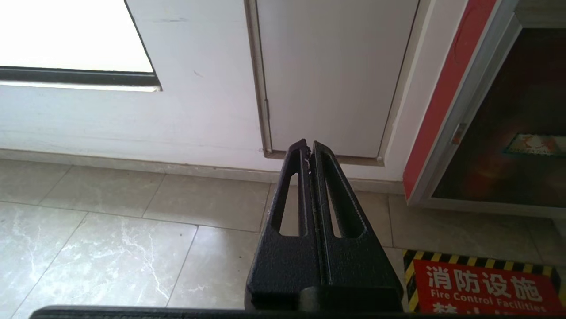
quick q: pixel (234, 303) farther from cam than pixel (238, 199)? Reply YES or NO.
NO
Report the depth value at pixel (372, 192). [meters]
From where the picture was taken, pixel (372, 192) is about 1.46 m away.
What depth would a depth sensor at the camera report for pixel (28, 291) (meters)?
The range from the camera to pixel (28, 291) is 1.20 m.
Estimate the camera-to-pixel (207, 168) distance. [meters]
Pixel (207, 168) is at a depth of 1.52 m.
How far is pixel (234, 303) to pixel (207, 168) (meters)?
Taking depth into account, pixel (234, 303) and pixel (207, 168) are 0.68 m apart.
